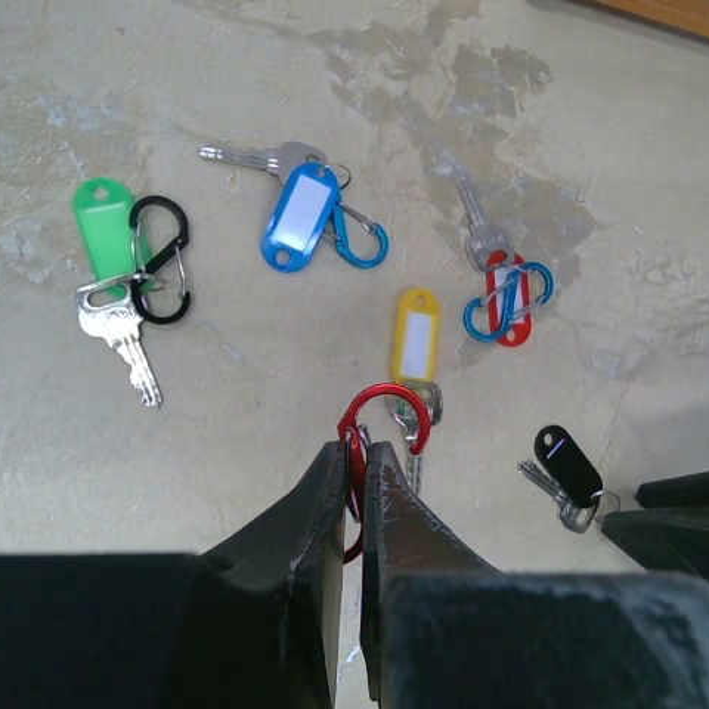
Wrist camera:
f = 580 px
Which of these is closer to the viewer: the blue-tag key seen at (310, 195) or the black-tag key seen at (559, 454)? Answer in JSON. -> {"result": "blue-tag key"}
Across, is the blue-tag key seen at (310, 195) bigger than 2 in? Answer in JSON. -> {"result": false}
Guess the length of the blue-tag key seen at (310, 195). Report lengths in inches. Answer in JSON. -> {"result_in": 1.9}
